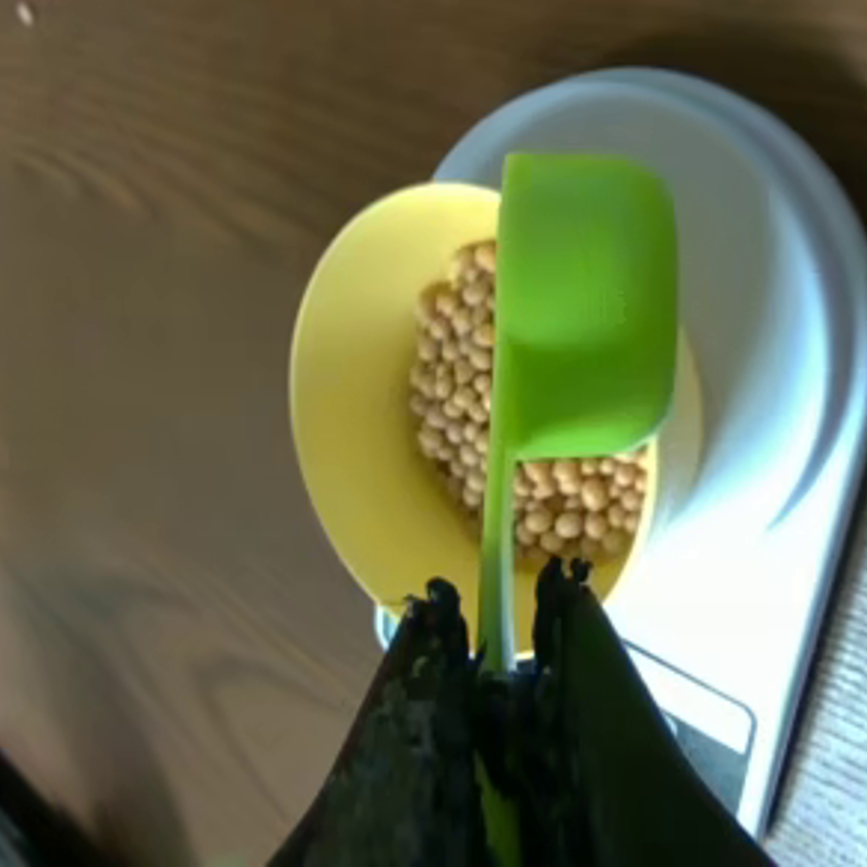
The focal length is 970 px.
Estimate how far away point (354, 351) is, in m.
0.28
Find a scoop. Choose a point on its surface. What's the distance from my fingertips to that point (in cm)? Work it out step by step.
Where the fingertips would meet: at (472, 681), depth ≈ 9.5 cm
Scoop: at (586, 215), depth ≈ 12.4 cm
Ahead = object depth - fingertip depth = 12.4 - 9.5 = 2.9 cm
Right of the fingertips ≈ 1.5 cm
Down from the fingertips ≈ -4.9 cm
Total distance = √(ahead² + right² + down²) = √(2.9² + 1.5² + (-4.9)²) = 5.9 cm
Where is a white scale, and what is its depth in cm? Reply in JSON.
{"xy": [717, 604], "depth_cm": 26.4}
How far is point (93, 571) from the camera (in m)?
0.53
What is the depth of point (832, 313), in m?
0.23
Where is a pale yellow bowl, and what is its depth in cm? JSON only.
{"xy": [381, 500], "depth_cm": 28.3}
